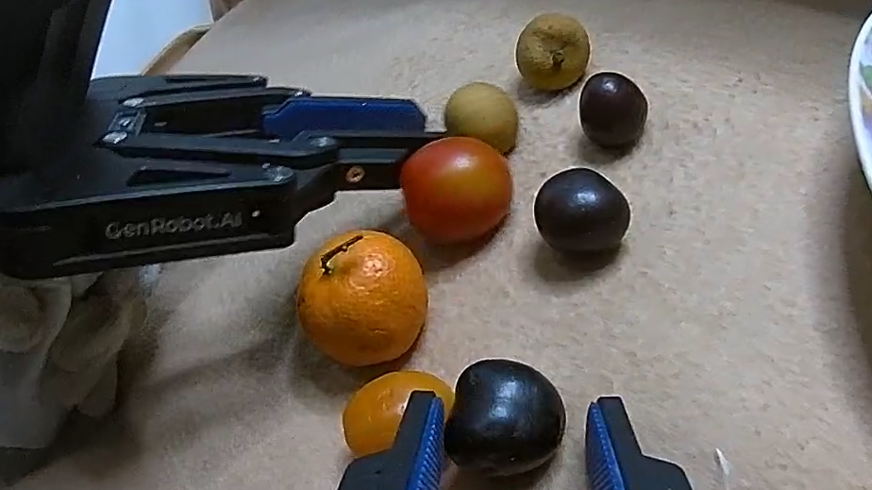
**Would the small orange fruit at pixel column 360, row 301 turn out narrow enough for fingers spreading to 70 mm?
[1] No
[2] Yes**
2

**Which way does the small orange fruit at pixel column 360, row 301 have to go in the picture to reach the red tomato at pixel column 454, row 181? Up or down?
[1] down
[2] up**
2

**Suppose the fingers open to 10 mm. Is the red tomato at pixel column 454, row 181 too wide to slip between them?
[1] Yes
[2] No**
1

